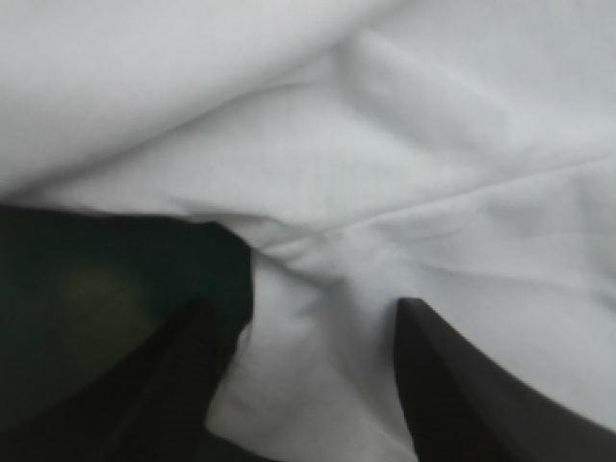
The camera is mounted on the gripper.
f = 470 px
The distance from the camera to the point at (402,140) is 11.2 cm.
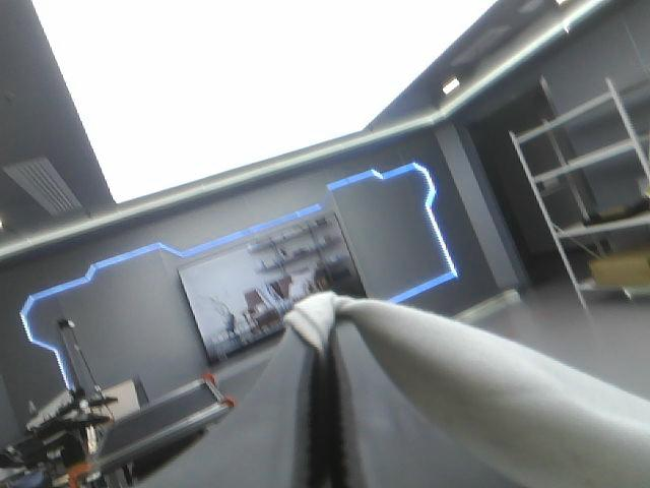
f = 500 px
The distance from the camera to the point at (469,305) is 423.0 cm.
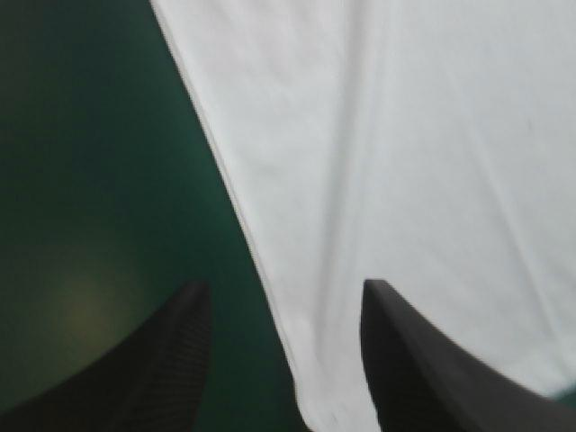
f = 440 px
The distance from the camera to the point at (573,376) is 27.0 cm.
